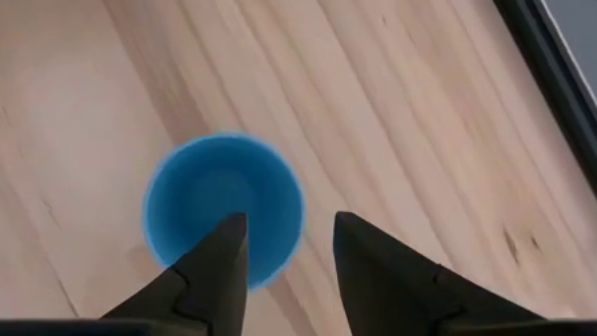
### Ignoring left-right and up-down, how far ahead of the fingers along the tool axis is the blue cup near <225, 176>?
About 0.188 meters along the axis.

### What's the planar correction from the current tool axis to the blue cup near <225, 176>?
It's 0.033 meters to the left and 0.068 meters down.

